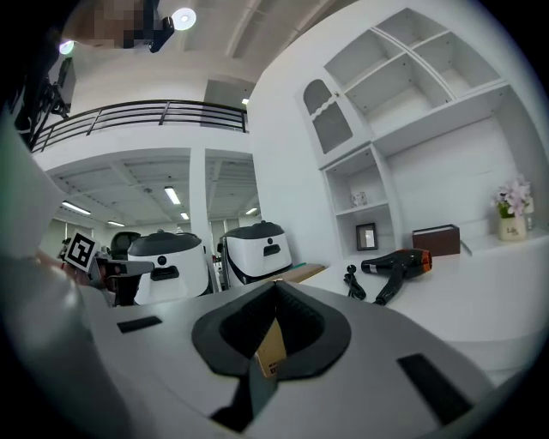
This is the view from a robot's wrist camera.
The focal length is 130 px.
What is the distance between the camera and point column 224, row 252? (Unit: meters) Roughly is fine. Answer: 1.12 m
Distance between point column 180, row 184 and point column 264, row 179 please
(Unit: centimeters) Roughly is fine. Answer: 232 cm
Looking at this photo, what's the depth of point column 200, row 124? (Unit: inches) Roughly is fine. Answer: 72 in
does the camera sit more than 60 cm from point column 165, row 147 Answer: yes
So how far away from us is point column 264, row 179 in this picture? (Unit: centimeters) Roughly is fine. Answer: 174 cm
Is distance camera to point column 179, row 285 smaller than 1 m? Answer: yes
